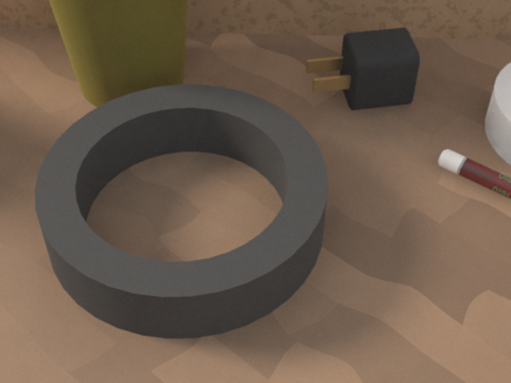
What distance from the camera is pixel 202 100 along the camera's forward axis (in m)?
0.326

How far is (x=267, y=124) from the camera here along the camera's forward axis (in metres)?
0.317

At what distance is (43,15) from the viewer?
0.392 m

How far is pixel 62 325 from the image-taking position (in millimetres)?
283

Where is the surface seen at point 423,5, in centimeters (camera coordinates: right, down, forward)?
(7.7, -8.5, 38.0)

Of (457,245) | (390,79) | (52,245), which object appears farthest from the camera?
(390,79)

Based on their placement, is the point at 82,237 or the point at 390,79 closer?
the point at 82,237

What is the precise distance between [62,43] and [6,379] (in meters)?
0.179

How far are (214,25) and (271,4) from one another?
3.0 cm

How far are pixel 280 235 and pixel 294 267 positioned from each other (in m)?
0.012

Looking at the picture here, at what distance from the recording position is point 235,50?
387mm

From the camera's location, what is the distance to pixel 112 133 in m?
0.316

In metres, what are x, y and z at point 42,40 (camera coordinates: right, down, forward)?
(-0.101, -0.071, 0.392)

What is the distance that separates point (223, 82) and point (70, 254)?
0.422ft

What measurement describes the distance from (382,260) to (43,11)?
0.203 metres

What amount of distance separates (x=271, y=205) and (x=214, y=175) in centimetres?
2.8

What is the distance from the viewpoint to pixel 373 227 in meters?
0.313

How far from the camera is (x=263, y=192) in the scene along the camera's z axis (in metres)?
0.325

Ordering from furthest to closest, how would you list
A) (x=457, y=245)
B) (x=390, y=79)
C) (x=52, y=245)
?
(x=390, y=79) → (x=457, y=245) → (x=52, y=245)

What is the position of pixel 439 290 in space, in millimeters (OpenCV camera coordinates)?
(65, 35, 293)

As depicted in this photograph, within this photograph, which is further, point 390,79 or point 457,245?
point 390,79

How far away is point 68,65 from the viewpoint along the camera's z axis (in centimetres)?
37.9

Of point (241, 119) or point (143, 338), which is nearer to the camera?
point (143, 338)
